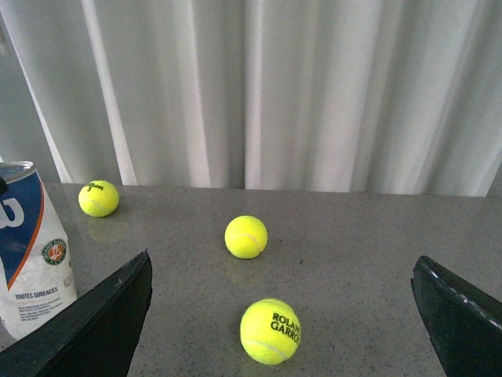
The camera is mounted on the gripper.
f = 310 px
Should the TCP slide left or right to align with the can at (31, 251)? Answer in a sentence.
The side of the gripper that the can at (31, 251) is on is the left.
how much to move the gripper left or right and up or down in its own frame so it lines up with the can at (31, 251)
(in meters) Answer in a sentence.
Move the gripper 0.225 m to the left and 0.134 m down.
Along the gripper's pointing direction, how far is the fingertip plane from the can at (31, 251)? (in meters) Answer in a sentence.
Along the gripper's pointing direction, the can at (31, 251) lies ahead of the fingertips by 0.158 m.
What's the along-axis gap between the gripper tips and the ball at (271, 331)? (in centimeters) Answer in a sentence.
The axial distance from the jaws to the ball at (271, 331) is 13.8 cm.
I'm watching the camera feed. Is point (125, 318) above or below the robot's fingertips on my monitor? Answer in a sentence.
In the photo, point (125, 318) is below the robot's fingertips.
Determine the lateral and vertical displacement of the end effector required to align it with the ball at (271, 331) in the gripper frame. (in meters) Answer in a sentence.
The gripper should go 0.013 m to the right and 0.225 m down.
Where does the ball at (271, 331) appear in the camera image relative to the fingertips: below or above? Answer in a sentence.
The ball at (271, 331) appears below the fingertips in the camera image.
